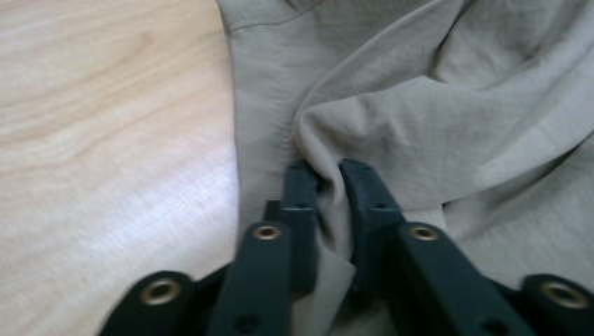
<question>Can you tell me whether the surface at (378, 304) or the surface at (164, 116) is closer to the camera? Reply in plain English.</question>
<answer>The surface at (378, 304) is in front.</answer>
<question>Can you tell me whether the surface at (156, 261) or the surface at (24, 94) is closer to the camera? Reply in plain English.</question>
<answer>The surface at (156, 261) is in front.</answer>
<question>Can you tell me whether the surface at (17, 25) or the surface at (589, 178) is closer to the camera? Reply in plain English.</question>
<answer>The surface at (589, 178) is in front.</answer>
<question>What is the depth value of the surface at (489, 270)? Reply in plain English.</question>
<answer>I'd estimate 92 mm.</answer>
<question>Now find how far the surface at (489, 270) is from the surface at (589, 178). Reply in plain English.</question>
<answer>They're about 53 mm apart.</answer>
